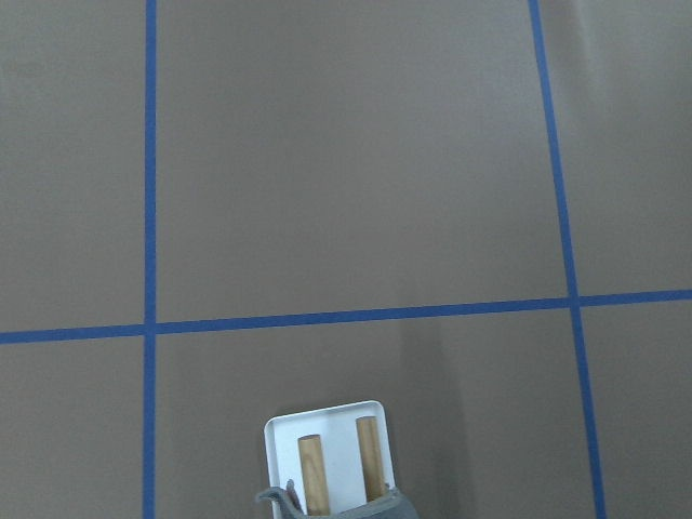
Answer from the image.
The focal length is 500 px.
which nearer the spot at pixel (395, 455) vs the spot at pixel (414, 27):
the spot at pixel (395, 455)
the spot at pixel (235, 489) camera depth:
43.0 centimetres
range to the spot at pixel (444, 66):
51.7 centimetres
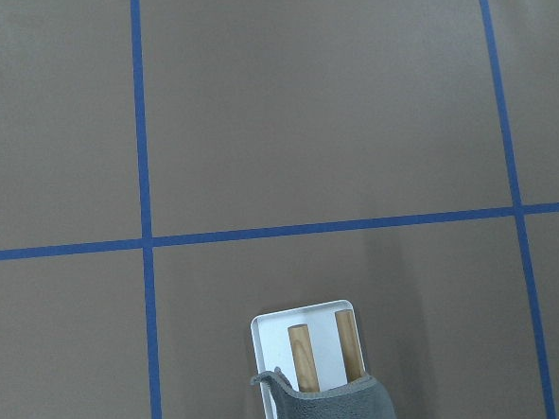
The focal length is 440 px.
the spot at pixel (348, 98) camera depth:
48.6 centimetres
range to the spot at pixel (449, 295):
46.4 centimetres
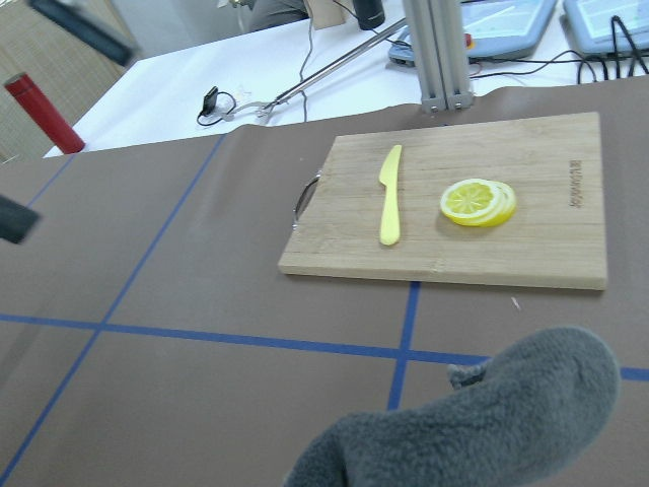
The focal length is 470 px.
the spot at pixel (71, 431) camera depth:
51.0 centimetres
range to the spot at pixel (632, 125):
53.1 centimetres
